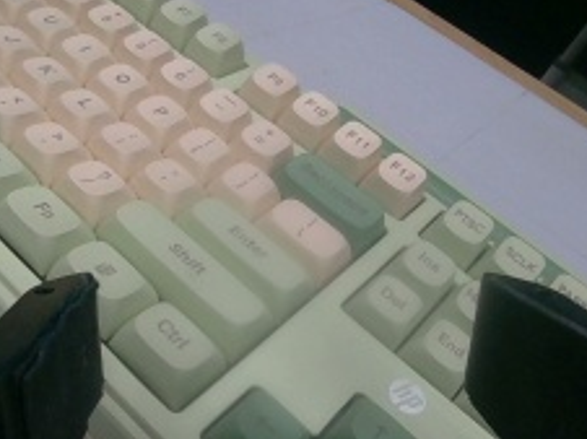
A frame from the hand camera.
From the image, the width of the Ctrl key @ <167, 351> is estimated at 0.02 m.
